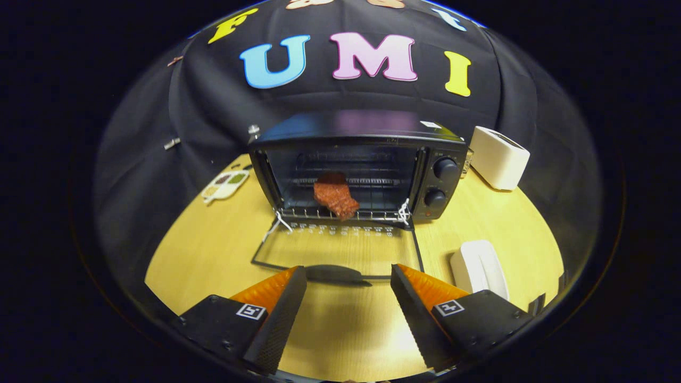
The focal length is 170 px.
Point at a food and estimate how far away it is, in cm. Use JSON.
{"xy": [335, 199], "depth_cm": 26.7}
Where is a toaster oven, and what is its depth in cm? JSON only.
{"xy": [356, 170], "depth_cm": 39.6}
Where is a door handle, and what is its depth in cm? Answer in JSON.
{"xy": [338, 274], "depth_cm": 24.2}
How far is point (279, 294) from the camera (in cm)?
9.2
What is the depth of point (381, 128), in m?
0.23
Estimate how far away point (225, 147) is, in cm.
66.9
